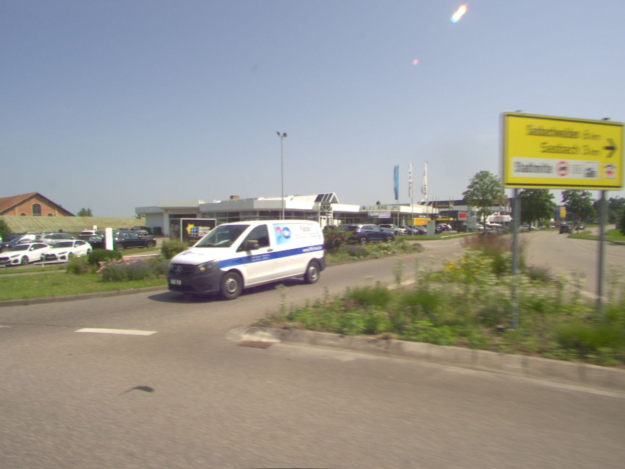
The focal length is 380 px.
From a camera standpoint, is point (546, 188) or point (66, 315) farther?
point (66, 315)

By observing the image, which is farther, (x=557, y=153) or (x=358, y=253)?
(x=358, y=253)

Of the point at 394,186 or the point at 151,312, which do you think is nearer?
the point at 151,312

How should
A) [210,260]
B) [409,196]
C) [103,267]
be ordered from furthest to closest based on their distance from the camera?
[409,196]
[103,267]
[210,260]

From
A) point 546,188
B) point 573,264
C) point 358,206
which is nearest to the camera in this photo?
point 546,188

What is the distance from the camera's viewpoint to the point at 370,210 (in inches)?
2592

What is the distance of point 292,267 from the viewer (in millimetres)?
10746

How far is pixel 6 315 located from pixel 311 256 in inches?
293

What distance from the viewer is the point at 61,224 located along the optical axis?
232 feet

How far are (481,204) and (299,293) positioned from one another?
70.8 metres

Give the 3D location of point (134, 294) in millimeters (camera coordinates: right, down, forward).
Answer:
(-4773, 1555, 9993)

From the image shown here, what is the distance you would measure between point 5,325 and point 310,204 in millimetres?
47510

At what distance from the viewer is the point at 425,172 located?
41534 mm

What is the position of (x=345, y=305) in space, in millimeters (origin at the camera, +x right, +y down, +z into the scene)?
(631, 1341, 7559)

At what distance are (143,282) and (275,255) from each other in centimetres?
445

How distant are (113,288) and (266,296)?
438 centimetres

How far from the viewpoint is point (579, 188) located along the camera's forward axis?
592 cm

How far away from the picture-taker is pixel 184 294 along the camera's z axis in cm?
988

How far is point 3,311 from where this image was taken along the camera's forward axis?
7866 millimetres

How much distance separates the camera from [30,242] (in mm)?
26855

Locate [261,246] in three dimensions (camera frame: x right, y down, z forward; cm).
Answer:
(-138, 30, 1023)

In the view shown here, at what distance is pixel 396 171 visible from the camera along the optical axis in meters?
43.5

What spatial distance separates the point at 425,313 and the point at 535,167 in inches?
110
